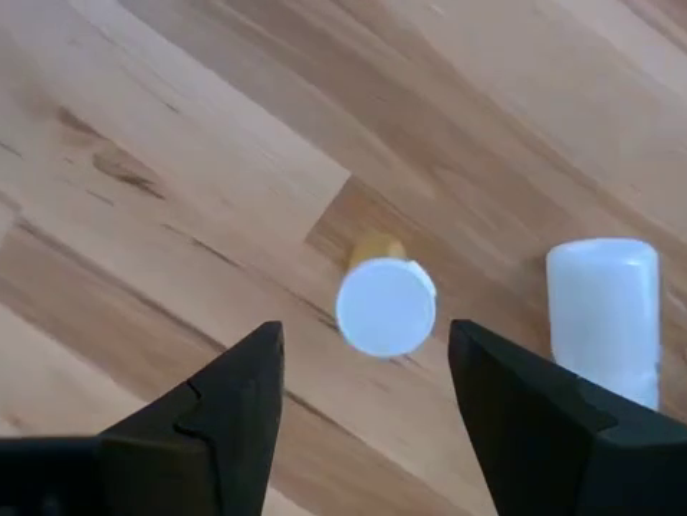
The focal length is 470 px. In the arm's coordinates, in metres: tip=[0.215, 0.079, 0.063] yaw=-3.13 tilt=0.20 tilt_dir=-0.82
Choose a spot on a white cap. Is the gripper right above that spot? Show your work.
White cap: pixel (602, 270)
Going straight down, the gripper lands at: (376, 327)
Offset right in the picture ≈ 0.073 m
Offset up in the picture ≈ 0.004 m
Picture right, in the arm's axes = (cos(yaw), sin(yaw)) = (cos(-3.13), sin(-3.13)) = (-1.000, -0.012)
Picture up, in the arm's axes = (-sin(yaw), cos(yaw)) = (0.012, -1.000)
Move = offset right × picture right + offset up × picture up = 0.073 × (-1.000, -0.012) + 0.004 × (0.012, -1.000) = (-0.073, -0.005) m
Goal = tip + move = (0.215, 0.079) + (-0.073, -0.005) = (0.142, 0.074) m
Length of the move = √((-0.073)² + (-0.005)²) = 0.073 m
Lined up (within 0.02 m)? 0.073 ≥ 0.02, so no
